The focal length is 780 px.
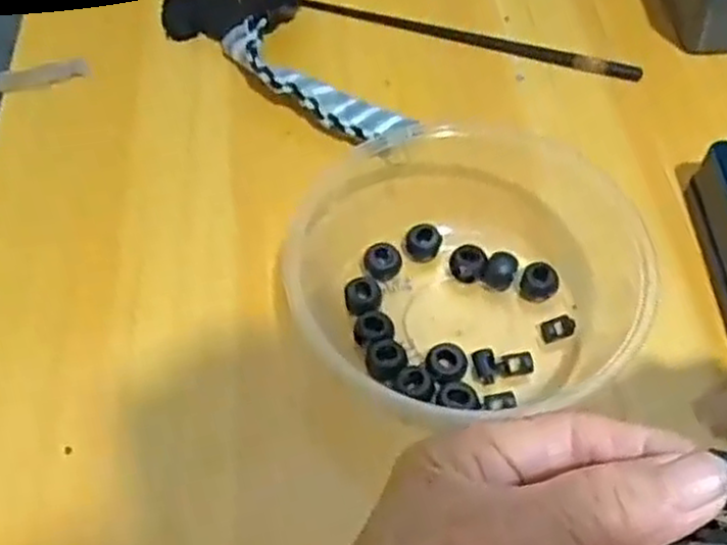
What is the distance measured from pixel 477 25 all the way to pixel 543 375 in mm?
241

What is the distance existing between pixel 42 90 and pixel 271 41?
13.6cm

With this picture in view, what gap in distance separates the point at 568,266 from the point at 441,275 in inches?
2.42

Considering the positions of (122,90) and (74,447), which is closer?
(74,447)

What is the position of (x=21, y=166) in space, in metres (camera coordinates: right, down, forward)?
(-0.181, -0.056, 0.417)

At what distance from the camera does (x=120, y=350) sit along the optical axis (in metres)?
0.352

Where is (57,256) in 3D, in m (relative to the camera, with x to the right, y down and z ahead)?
(-0.149, -0.008, 0.382)

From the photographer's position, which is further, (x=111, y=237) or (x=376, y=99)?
(x=376, y=99)

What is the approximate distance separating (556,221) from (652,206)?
0.050 m

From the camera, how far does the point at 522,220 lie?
1.273 ft

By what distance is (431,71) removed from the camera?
1.467 ft

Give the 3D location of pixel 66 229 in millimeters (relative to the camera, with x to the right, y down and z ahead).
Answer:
(-149, -22, 392)

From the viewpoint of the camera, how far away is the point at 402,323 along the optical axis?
1.156 feet

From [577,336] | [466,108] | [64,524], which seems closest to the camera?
[64,524]

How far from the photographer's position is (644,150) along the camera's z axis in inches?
16.29

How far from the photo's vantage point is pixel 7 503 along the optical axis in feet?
1.011

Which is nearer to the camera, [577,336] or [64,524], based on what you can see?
[64,524]

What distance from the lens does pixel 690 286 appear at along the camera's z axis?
37.0cm

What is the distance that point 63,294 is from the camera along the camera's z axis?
369 mm

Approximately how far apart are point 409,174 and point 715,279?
155 mm

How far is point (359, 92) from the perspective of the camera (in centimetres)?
44.5

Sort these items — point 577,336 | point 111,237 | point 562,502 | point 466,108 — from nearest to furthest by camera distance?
point 562,502
point 577,336
point 111,237
point 466,108

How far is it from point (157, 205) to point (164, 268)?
1.66 inches
